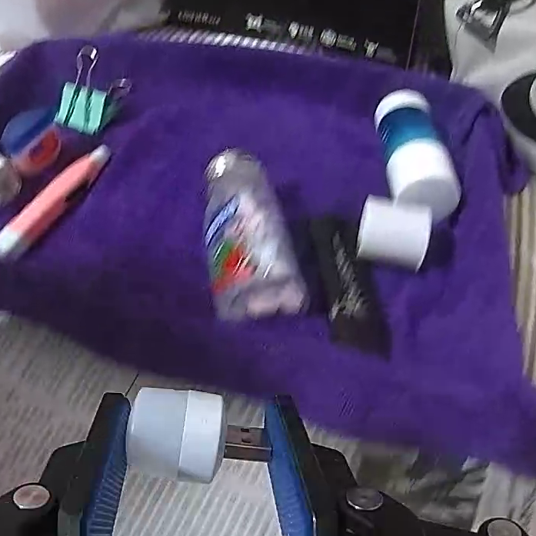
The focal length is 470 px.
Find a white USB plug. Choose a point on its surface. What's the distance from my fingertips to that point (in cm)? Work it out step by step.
Where the fingertips would meet: pixel (202, 418), depth ≈ 12.9 cm
White USB plug: pixel (181, 434), depth ≈ 10.5 cm
Ahead = object depth − fingertip depth = 10.5 − 12.9 = -2.4 cm
Right of the fingertips ≈ -0.5 cm
Down from the fingertips ≈ -0.3 cm
Total distance = √(ahead² + right² + down²) = √((-2.4)² + (-0.5)² + (-0.3)²) = 2.5 cm
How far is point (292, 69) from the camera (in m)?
0.280
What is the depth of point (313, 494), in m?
0.080
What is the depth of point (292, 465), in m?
0.090
